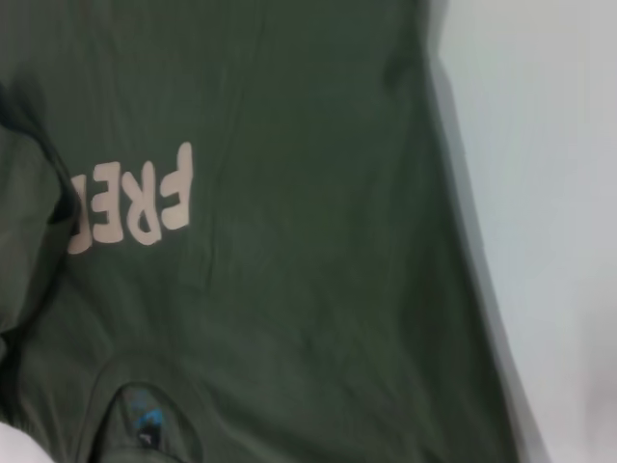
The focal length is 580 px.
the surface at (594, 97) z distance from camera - 201 mm
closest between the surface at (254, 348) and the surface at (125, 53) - The surface at (254, 348)
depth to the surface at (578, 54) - 203 mm
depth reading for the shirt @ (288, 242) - 288 mm
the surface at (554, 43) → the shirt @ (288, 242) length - 145 mm
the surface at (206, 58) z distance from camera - 328 mm
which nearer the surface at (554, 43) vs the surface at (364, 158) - The surface at (554, 43)
